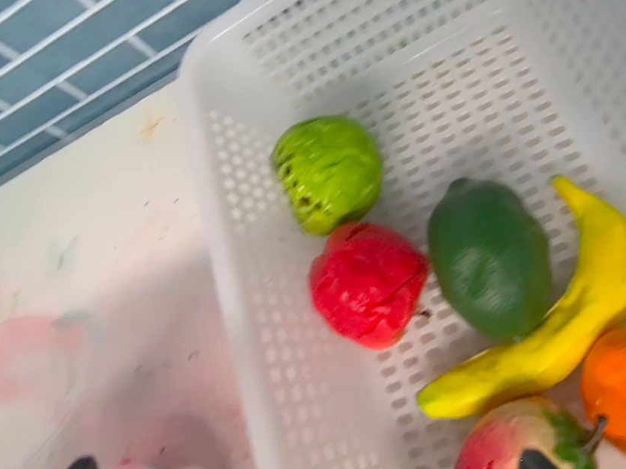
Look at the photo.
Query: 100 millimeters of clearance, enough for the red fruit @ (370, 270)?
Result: Yes.
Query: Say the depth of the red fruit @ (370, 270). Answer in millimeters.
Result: Approximately 297 millimeters.
